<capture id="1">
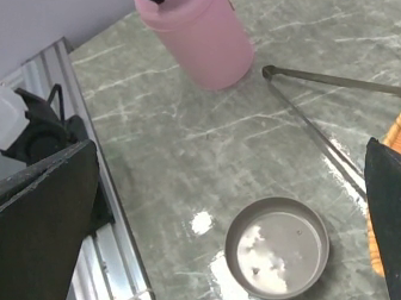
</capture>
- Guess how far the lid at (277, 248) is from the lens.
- approximately 53 centimeters
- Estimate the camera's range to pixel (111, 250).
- approximately 62 centimeters
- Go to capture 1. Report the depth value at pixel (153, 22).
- approximately 56 centimeters
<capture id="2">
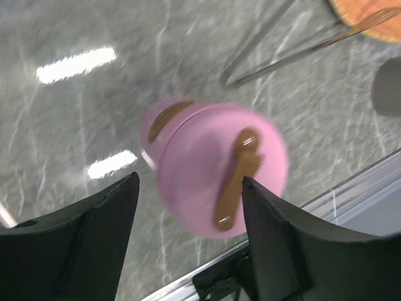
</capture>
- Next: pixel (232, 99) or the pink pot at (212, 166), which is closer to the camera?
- the pink pot at (212, 166)
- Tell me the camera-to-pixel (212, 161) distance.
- approximately 17 centimeters
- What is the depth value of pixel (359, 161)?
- approximately 48 centimeters
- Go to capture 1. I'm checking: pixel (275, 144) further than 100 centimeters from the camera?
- no
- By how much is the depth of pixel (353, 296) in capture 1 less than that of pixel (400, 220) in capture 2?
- 10 centimeters
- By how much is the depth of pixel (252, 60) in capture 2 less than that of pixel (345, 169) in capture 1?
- 20 centimeters
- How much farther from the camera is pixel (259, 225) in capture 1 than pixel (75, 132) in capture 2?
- 26 centimeters
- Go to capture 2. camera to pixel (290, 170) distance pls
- approximately 42 centimeters
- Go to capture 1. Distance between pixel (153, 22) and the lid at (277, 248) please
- approximately 30 centimeters
